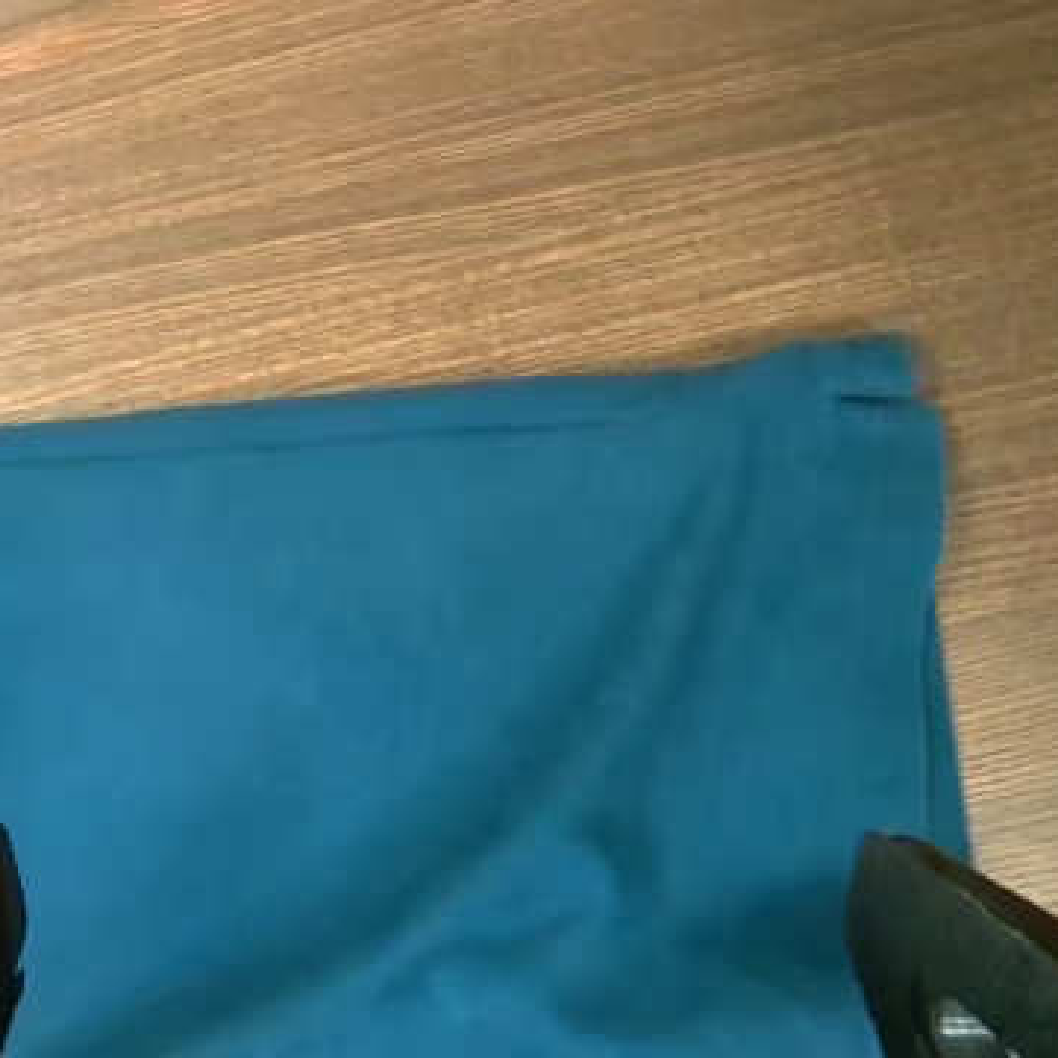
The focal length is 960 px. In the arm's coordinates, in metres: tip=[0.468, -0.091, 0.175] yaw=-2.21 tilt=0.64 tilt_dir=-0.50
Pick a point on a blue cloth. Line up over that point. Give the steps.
Blue cloth: pixel (421, 686)
Spot straight below the gripper: (526, 775)
Offset right in the picture ≈ -0.030 m
Offset up in the picture ≈ 0.026 m
Picture right, in the arm's axes = (cos(yaw), sin(yaw)) = (cos(-2.21), sin(-2.21)) = (-0.597, -0.803)
Picture up, in the arm's axes = (-sin(yaw), cos(yaw)) = (0.803, -0.597)
Move = offset right * picture right + offset up * picture up = -0.030 * (-0.597, -0.803) + 0.026 * (0.803, -0.597) = (0.039, 0.009) m
Goal = tip + move = (0.468, -0.091) + (0.039, 0.009) = (0.507, -0.082) m
Length of the move = sqrt(0.039^2 + 0.009^2) = 0.040 m
Lined up to begin with (within 0.02 m)? 0.040 >= 0.02, so no
